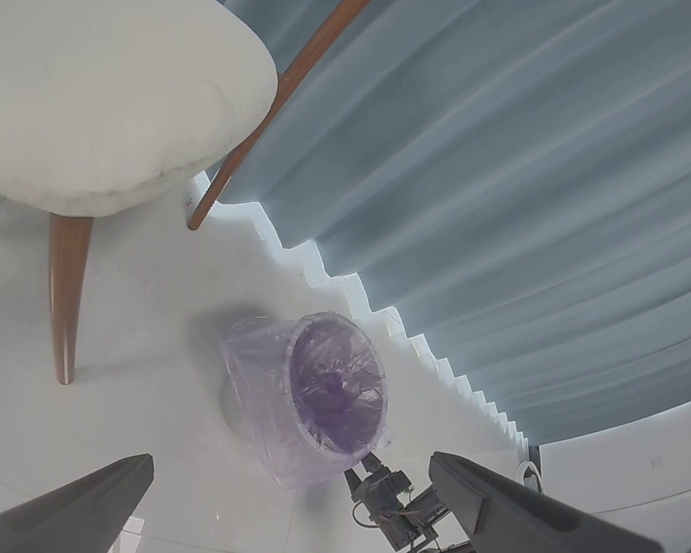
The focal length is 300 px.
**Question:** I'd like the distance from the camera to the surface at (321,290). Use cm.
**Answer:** 88.3

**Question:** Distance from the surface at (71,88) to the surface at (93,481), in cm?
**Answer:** 16.9

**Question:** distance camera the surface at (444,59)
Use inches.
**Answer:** 19.6

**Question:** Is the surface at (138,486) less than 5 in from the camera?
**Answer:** Yes.

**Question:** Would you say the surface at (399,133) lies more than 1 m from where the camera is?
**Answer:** No.

